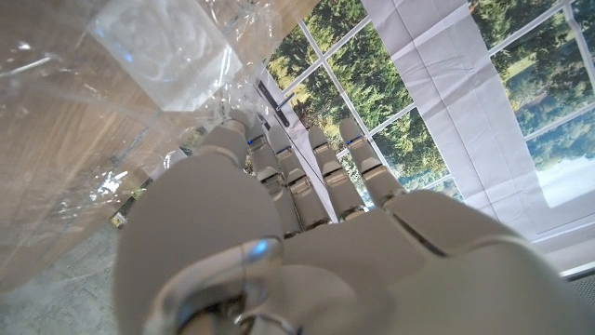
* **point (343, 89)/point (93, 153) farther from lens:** point (343, 89)
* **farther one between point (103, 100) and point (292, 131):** point (292, 131)
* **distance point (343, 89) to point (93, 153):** 45.0 cm
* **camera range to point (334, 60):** 46.4 cm
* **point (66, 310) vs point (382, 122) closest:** point (382, 122)
